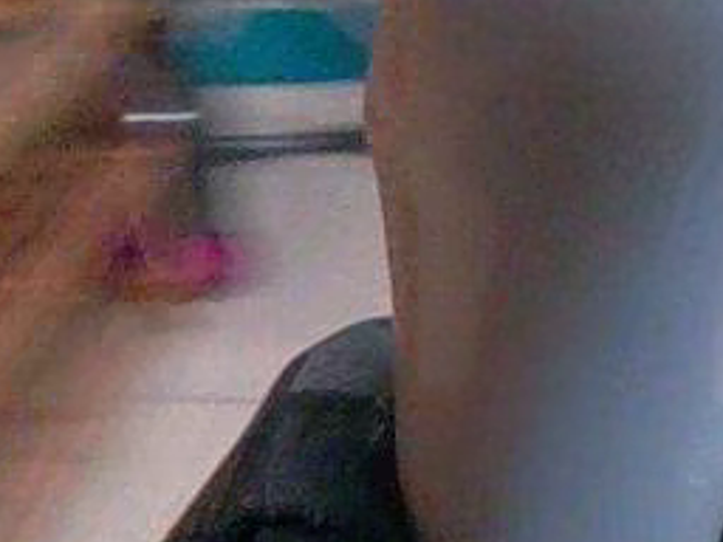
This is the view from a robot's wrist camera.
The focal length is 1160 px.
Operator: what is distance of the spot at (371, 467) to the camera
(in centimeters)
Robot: 7 cm
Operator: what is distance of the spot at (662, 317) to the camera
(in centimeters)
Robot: 6 cm
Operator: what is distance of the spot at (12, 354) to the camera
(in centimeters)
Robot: 101 cm
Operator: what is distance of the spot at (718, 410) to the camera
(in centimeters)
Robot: 6 cm
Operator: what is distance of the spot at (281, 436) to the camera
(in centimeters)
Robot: 7 cm
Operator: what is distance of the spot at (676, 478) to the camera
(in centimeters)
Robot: 6 cm
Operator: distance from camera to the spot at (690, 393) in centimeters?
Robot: 6 cm
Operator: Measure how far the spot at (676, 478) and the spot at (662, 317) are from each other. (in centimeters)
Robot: 1 cm
